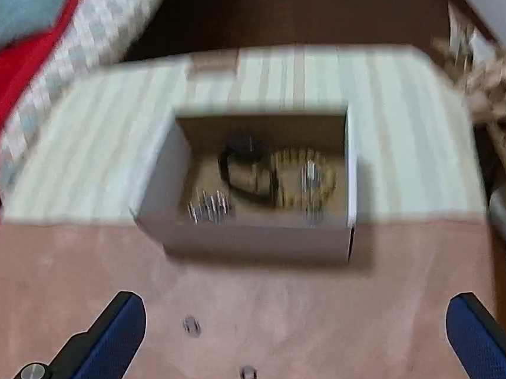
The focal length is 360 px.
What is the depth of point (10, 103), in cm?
44.5
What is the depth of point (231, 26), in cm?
139.6
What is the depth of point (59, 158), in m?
0.429
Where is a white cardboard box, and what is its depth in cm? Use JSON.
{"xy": [253, 233], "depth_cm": 29.3}
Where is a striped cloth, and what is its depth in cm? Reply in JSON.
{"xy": [89, 159], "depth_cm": 42.0}
